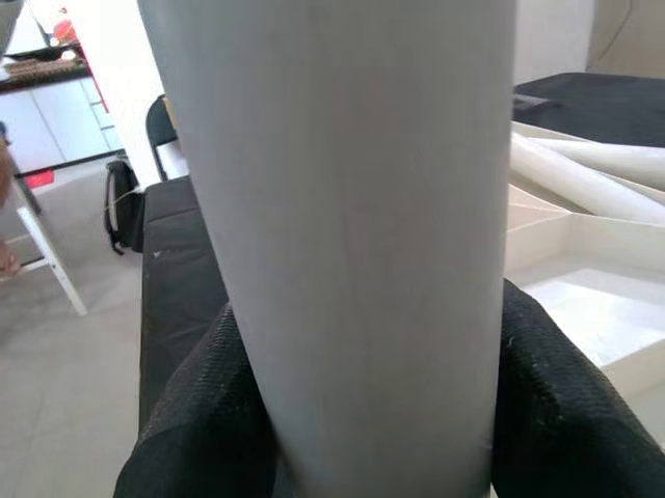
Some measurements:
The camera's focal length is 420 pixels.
- Relative to the camera, is the spot at [167, 402] nearer than the spot at [554, 289]?
- yep
- So how far away from us is the spot at [510, 474] in this picture? Give it in centimeters.
- 6.2 cm
- Which of the leg near [343, 228] and the tabletop near [175, 254] is at the front, depth-wise?
- the leg
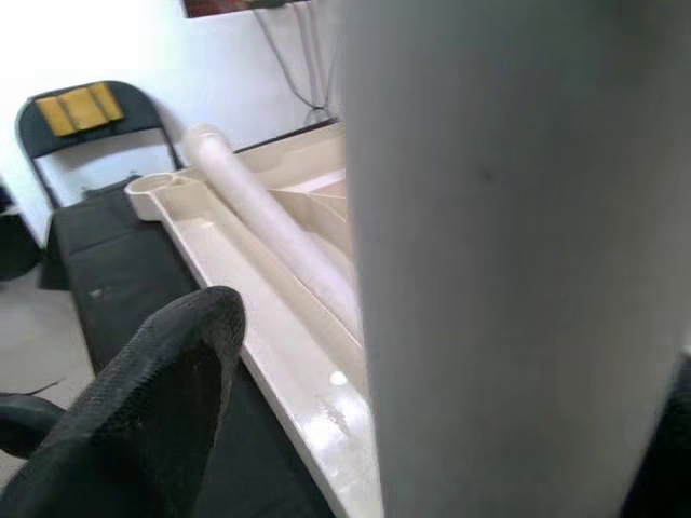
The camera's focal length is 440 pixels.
- Relative to the camera, is the spot at [127, 281] nearer than the spot at [455, 286]?
- nope
- So how far away from us is the spot at [609, 70] in this picture? Give it in centimeters.
- 3.9 cm
- Which of the spot at [242, 259] and the spot at [245, 168] is at the front, depth-wise?
- the spot at [242, 259]
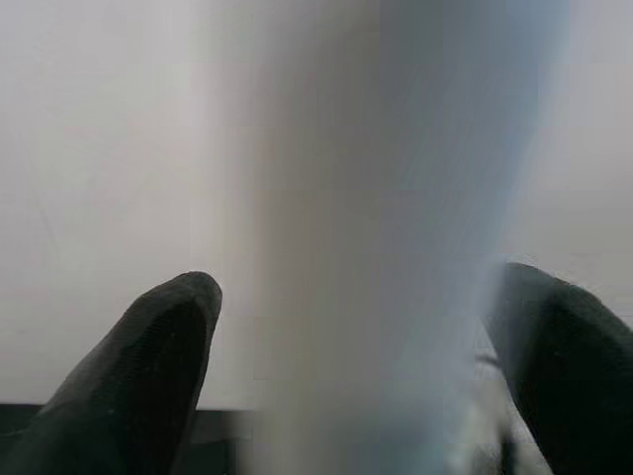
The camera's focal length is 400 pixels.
- Relative to the camera, is the spot at [158, 190] nearer than the spot at [535, 423]?
- nope
- So how far away from us is the spot at [594, 424] in this picture? Give it in centimeters.
- 6.5 cm
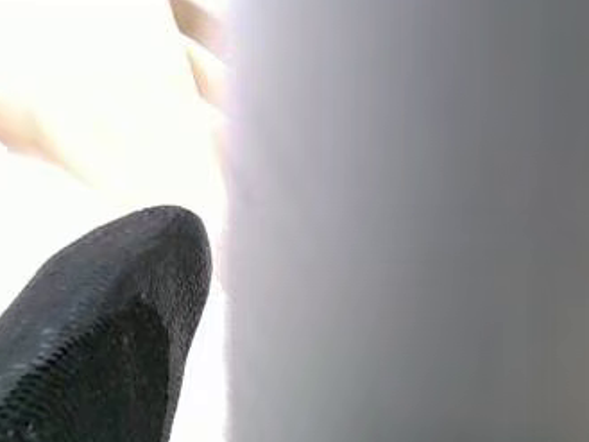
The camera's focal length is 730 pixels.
- So how far away from us is the spot at [178, 292] in this picture? Give it in centimeters.
- 8.8 cm
